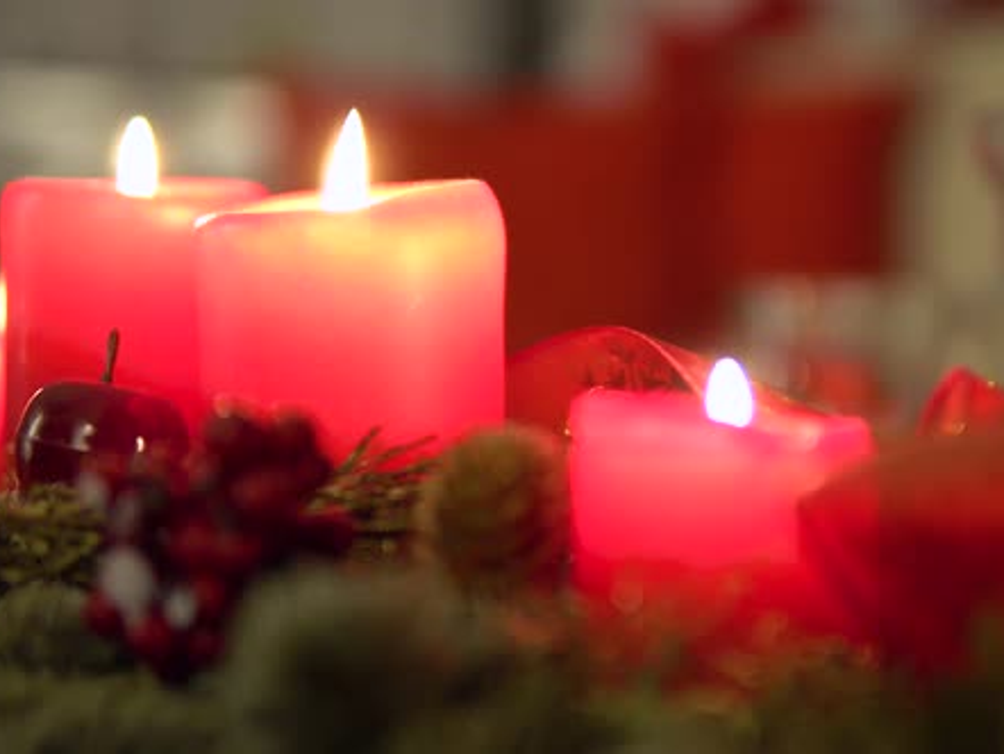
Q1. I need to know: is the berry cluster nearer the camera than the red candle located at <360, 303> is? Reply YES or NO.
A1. YES

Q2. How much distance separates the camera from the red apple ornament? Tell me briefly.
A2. 577 millimetres.

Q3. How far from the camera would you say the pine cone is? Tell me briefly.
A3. Estimated at 528 millimetres.

